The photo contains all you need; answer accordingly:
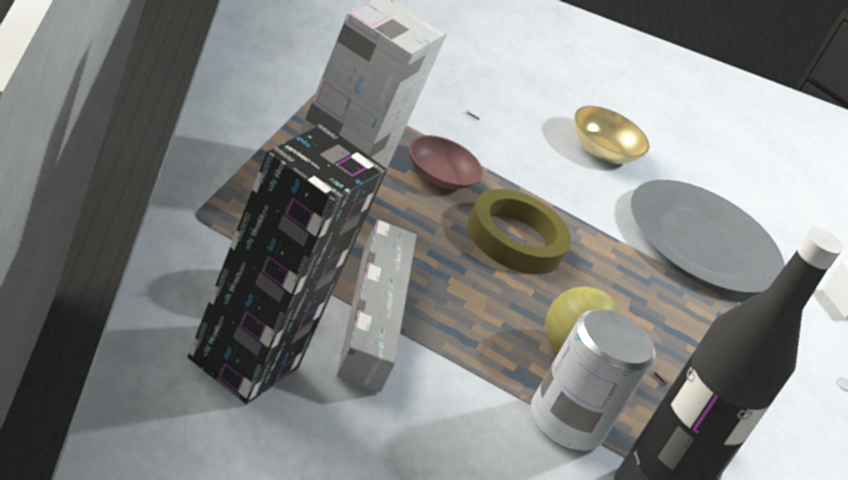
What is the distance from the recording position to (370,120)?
4.669 feet

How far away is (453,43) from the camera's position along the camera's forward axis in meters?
1.866

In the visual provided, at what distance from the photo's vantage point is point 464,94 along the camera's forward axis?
5.835ft

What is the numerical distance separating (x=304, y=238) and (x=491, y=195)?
1.516ft

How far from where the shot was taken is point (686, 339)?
155.5 centimetres

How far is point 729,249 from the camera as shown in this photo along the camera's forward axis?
1.719m

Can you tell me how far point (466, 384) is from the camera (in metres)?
1.372

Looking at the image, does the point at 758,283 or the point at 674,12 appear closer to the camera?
the point at 758,283

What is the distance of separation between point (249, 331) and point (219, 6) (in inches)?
24.35

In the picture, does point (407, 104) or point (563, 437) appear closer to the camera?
point (563, 437)

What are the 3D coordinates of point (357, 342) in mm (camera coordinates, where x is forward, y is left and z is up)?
(1299, 57, -87)

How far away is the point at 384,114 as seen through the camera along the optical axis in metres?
1.413

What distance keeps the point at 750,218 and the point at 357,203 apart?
0.737 meters

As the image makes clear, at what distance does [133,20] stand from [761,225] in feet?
2.766

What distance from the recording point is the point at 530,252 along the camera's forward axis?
60.15 inches

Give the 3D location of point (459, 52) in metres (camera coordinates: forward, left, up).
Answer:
(1.854, -0.043, 0.228)

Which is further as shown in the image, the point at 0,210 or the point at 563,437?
the point at 563,437
